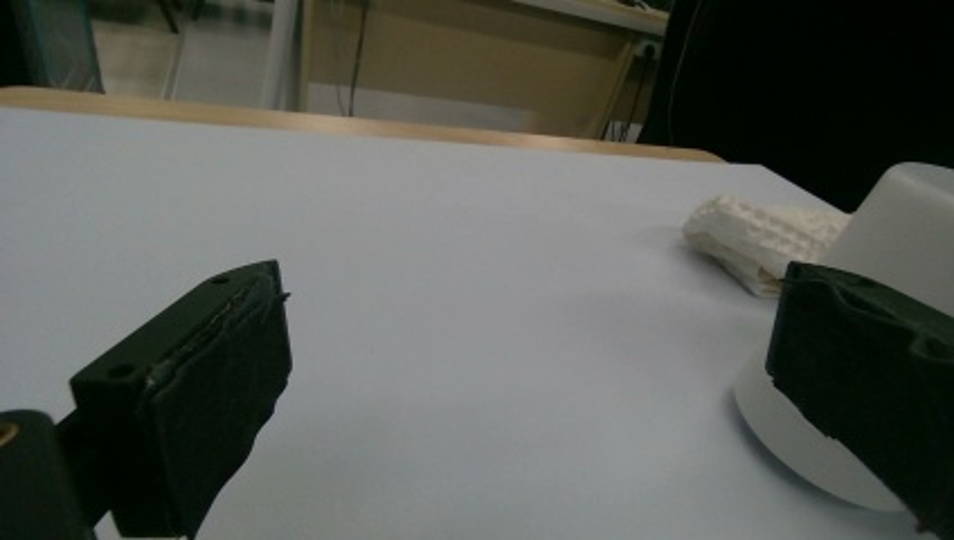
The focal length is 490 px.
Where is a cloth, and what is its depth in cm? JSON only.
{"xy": [757, 232], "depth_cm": 32.1}
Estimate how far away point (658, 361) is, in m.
0.26
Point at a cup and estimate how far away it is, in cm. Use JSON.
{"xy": [889, 257], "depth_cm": 18.3}
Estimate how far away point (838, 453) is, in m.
0.20
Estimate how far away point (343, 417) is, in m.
0.19
